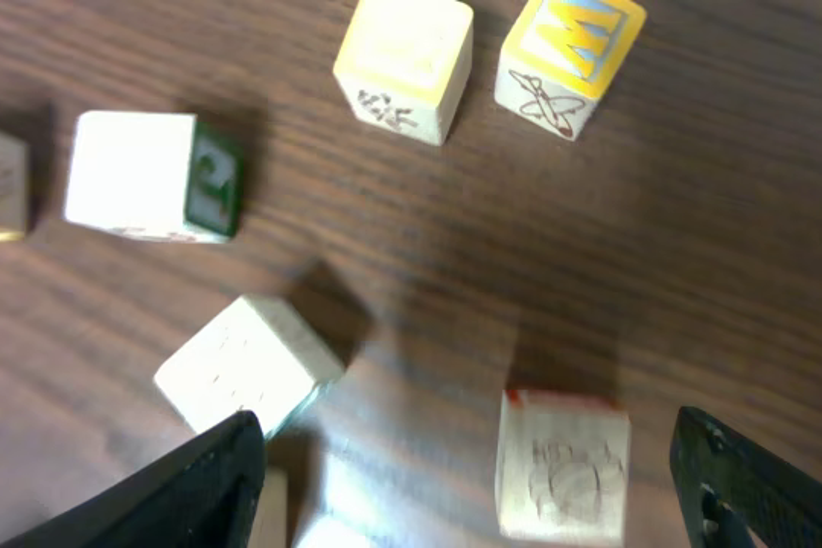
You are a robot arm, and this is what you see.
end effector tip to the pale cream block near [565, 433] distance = 37 mm
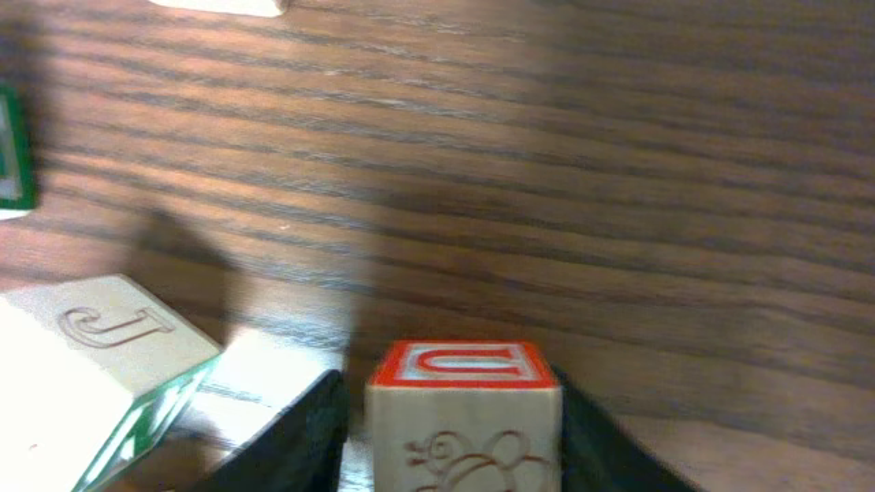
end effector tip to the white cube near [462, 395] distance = 28 mm
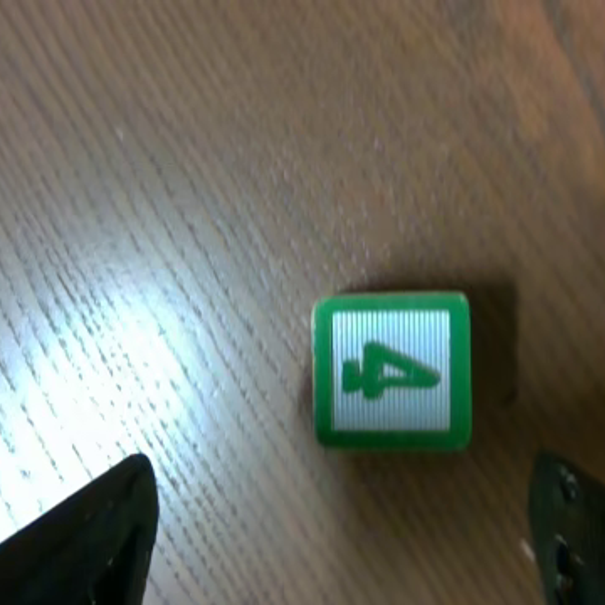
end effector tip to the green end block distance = 31 mm
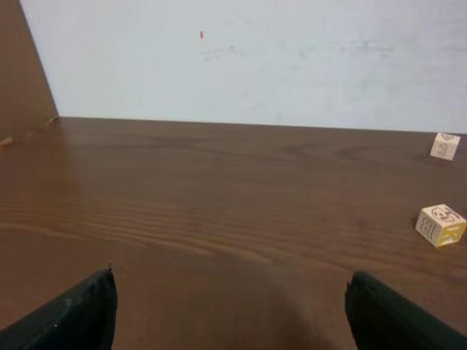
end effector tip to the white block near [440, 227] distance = 302 mm
